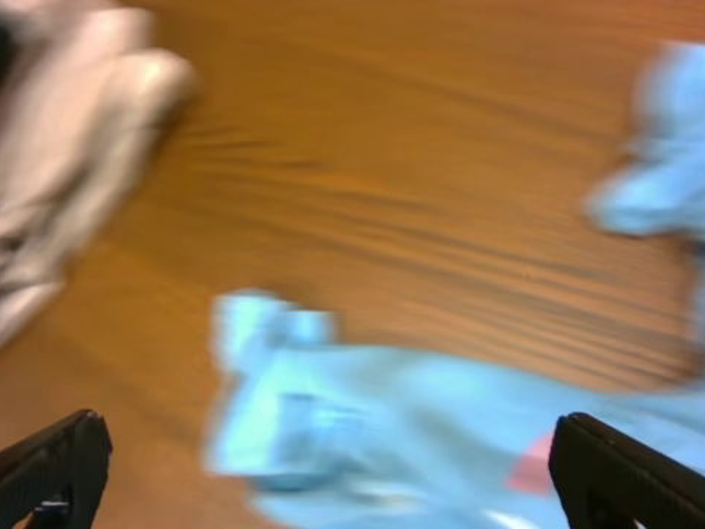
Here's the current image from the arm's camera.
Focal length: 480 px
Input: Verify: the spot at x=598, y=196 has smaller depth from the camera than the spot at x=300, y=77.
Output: Yep
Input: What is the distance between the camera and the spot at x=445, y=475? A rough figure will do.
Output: 25 cm
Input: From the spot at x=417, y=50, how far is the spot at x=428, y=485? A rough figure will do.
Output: 30 cm
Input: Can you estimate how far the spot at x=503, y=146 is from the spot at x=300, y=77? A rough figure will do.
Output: 16 cm
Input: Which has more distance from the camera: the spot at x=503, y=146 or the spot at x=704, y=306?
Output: The spot at x=503, y=146
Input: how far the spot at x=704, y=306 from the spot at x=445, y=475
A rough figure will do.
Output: 17 cm
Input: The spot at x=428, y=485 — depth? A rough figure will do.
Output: 25 cm
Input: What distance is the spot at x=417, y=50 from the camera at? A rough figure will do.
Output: 36 cm
